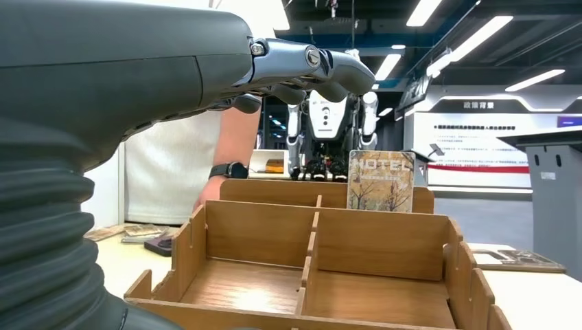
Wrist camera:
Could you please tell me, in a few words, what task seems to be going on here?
Sorting cards into a wooden box

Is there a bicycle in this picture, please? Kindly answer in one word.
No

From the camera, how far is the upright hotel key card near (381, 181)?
9 inches

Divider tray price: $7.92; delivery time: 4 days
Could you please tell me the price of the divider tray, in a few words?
$7.92

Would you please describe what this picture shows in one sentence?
A black robotic hand reaches over a divided wooden box with a card reading "HOTEL" standing at its back, while a person's arm with a dark wristband and a white and black robot appear behind it.

